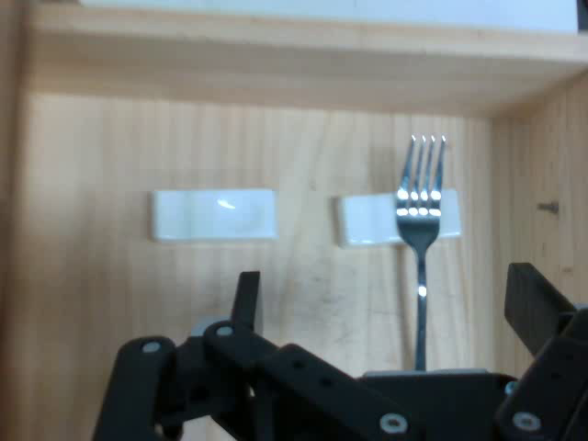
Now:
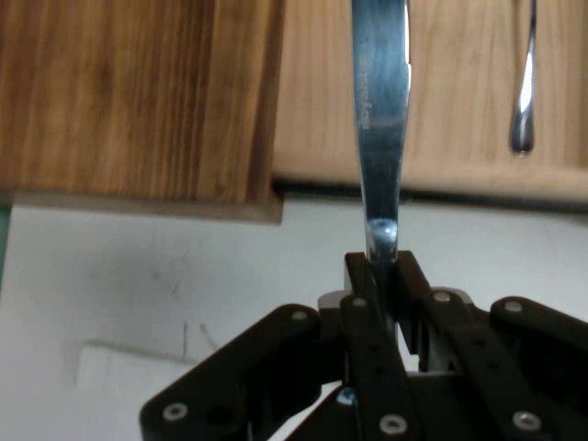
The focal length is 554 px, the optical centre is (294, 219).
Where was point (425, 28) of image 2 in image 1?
[276, 284]
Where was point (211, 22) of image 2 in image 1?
out of view
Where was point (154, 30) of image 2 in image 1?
out of view
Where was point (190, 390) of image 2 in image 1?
on the gripper
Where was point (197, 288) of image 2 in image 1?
out of view
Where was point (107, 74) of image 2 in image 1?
out of view
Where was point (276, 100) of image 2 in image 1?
out of view
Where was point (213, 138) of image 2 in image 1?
out of view
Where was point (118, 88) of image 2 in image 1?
out of view
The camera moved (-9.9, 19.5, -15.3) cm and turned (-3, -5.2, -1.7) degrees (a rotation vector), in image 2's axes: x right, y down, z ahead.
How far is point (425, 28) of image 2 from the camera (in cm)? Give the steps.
Same point in image 1: (276, 284)
Lens distortion: small
Corrected for the turn = (276, 284) rotated by (3, 5.2, 1.7) degrees = (325, 255)
Disparity in y = 255 - 28 = 227 px
Pixels from centre = 255 - 219 = 36 px
Depth = (focal length * move down - pixels from centre * move ahead) / disparity = (554 * 19.5 - 36 * (-15.3)) / 227 = (10803 - (-550.8)) / 227 = 11353.8 / 227 = 50.0 cm
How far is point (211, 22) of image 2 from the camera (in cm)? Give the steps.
Same point in image 1: out of view, so can't triangulate
Depth by eye ~ 39.6 cm
